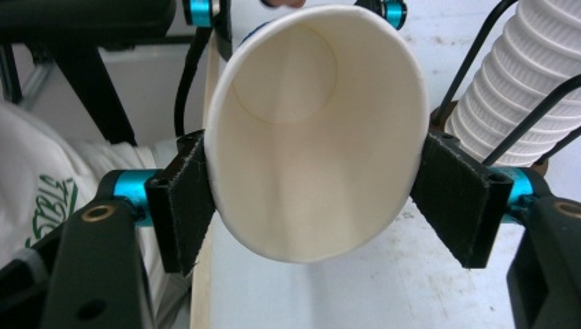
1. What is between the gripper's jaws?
A white paper cup is between the jaws.
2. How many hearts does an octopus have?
Three hearts
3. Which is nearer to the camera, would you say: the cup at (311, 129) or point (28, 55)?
the cup at (311, 129)
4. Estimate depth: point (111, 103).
0.452 meters
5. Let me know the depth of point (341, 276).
0.221 meters
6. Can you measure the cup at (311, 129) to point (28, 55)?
1.634 meters
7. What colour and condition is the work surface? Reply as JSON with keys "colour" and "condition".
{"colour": "white", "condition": "scuffed and marked"}
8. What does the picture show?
A robot's black gripper holds an empty white paper cup above a white surface, with a ridged white cylindrical object to the right.
